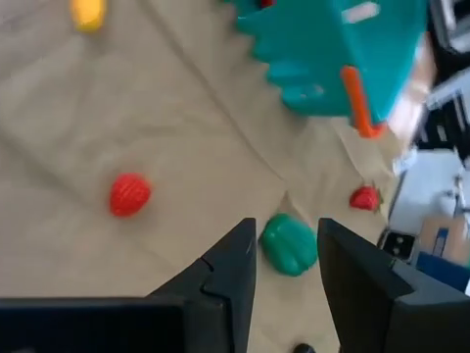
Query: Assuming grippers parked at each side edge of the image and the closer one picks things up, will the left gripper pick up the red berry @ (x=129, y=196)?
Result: yes
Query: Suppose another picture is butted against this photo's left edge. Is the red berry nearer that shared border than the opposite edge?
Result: yes
